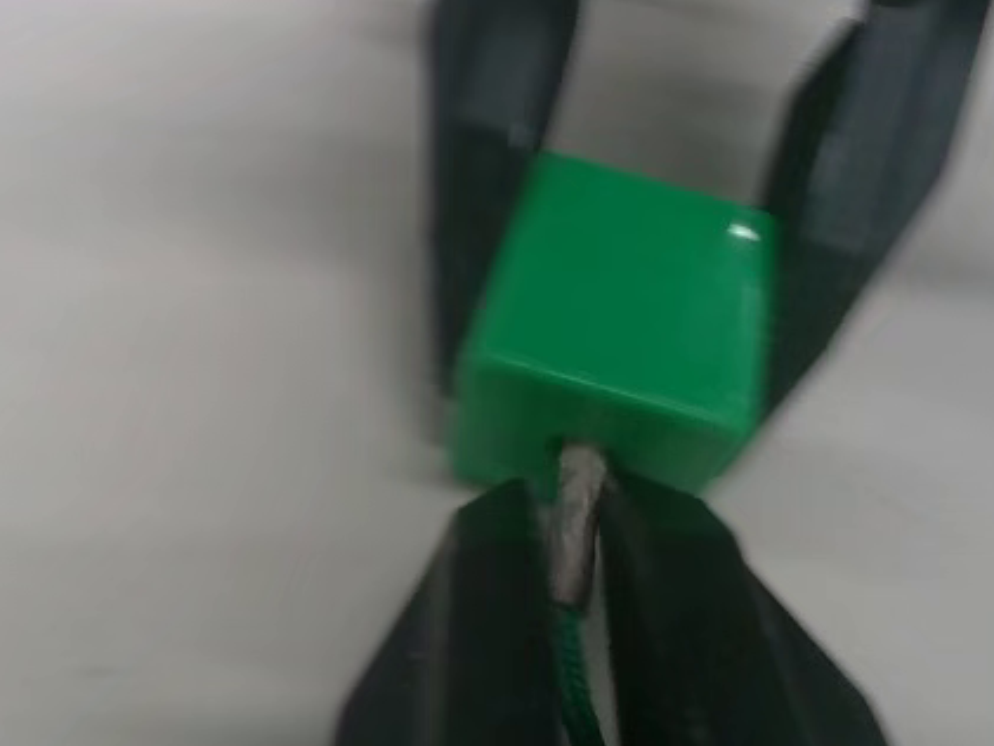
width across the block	3.1 centimeters.
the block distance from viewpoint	9.9 centimeters.
